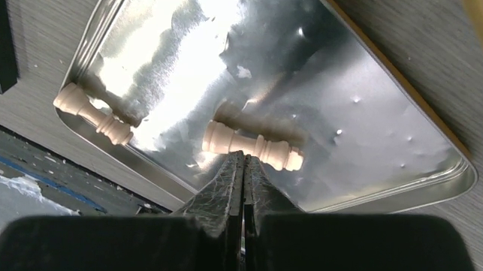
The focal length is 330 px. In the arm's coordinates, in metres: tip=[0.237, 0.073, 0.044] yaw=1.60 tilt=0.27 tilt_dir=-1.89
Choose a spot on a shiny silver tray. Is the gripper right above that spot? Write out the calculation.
Shiny silver tray: at (220, 40)
Where the gripper would land: (260, 111)
Error right in the picture ≈ -0.020 m
Error up in the picture ≈ 0.040 m
Picture right, in the arm's axes = (cos(yaw), sin(yaw)) = (cos(1.60), sin(1.60)) = (-0.029, 1.000)
Picture up, in the arm's axes = (-sin(yaw), cos(yaw)) = (-1.000, -0.029)
Move = error right × picture right + error up × picture up = -0.020 × (-0.029, 1.000) + 0.040 × (-1.000, -0.029) = (-0.039, -0.021) m
Goal = tip + move = (0.237, 0.073) + (-0.039, -0.021) = (0.198, 0.052) m
Length of the move = √((-0.039)² + (-0.021)²) = 0.044 m
Lined up (within 0.02 m)? 0.044 ≥ 0.02, so no
